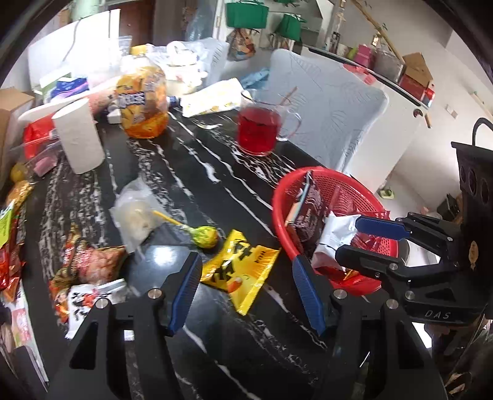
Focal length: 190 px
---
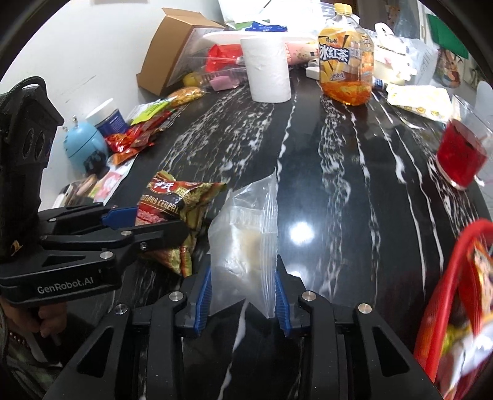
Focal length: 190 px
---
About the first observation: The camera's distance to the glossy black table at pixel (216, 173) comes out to 30.0 centimeters.
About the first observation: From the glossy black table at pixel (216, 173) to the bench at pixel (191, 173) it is 4.0 centimeters.
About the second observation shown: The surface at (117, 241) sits 8.9 centimeters from the camera.
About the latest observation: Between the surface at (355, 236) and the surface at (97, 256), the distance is 17.8 centimeters.
